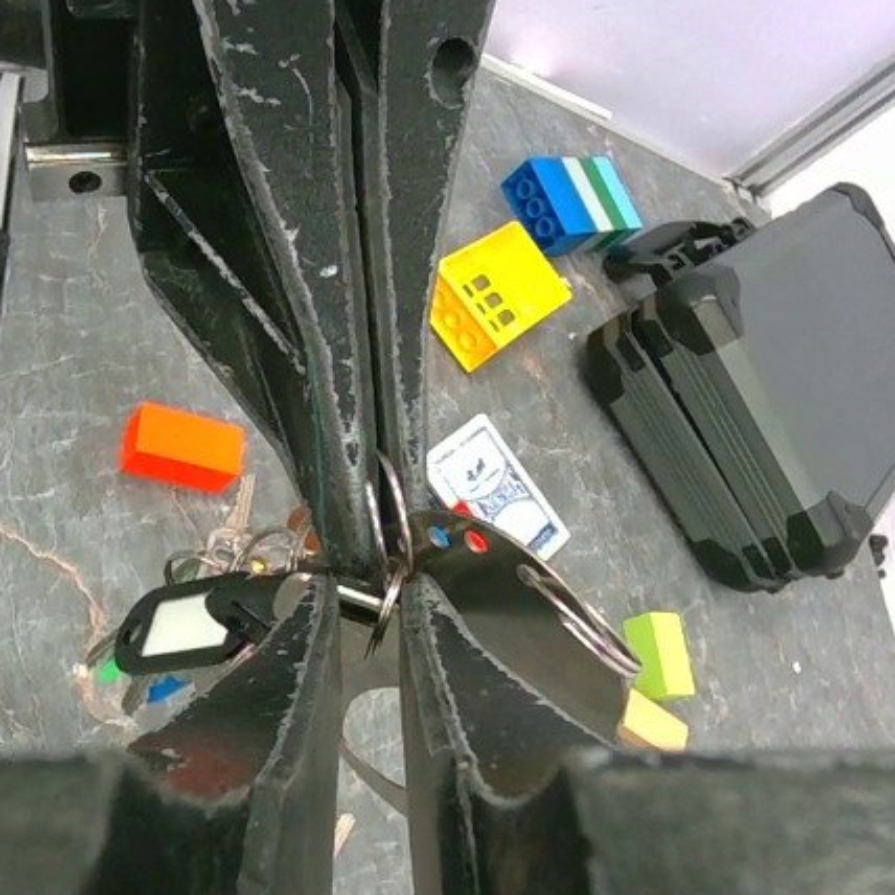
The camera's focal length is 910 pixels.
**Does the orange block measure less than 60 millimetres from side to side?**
Yes

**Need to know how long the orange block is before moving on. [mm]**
53 millimetres

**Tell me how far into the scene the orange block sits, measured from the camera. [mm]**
413 millimetres

